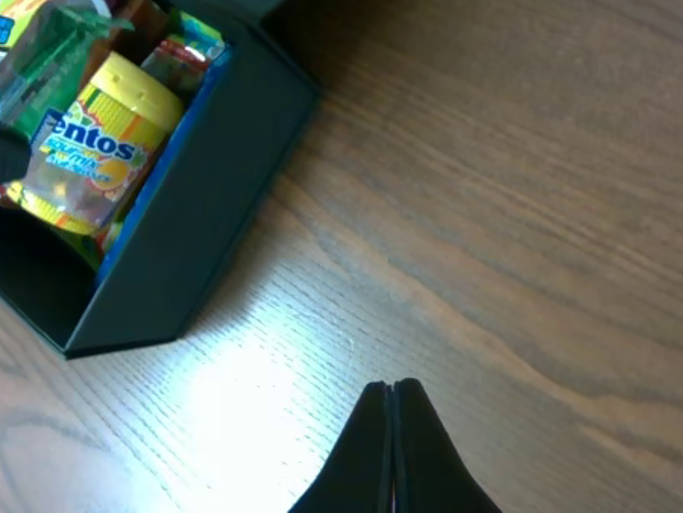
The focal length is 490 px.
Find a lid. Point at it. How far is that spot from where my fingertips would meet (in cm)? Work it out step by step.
Where the fingertips would meet: pixel (384, 418), depth ≈ 9.5 cm
Lid: pixel (122, 79), depth ≈ 24.9 cm
Ahead = object depth - fingertip depth = 24.9 - 9.5 = 15.4 cm
Right of the fingertips ≈ -13.4 cm
Down from the fingertips ≈ -11.5 cm
Straight-line distance = √(ahead² + right² + down²) = √(15.4² + (-13.4)² + (-11.5)²) = 23.4 cm
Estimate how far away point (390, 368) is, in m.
0.27
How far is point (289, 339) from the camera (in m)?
0.29
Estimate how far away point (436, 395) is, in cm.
26.0
